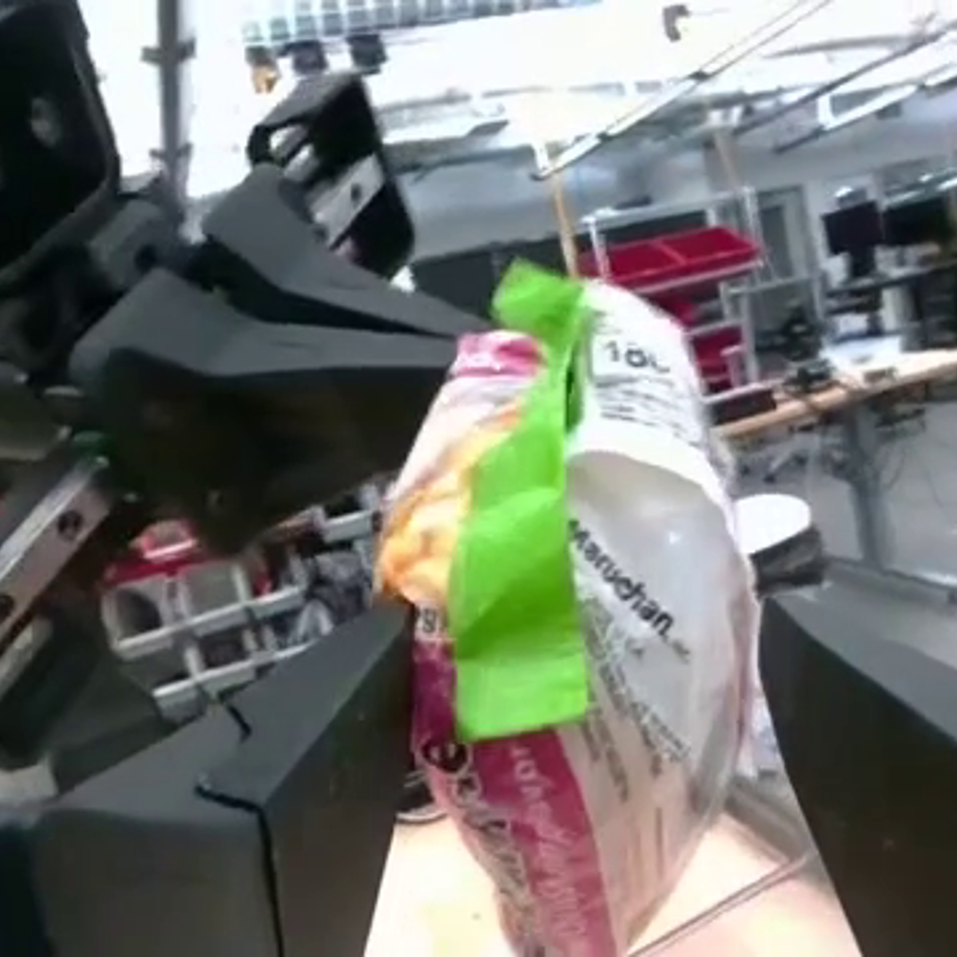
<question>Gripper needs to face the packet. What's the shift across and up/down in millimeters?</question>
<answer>3mm to the left, then 11mm up</answer>
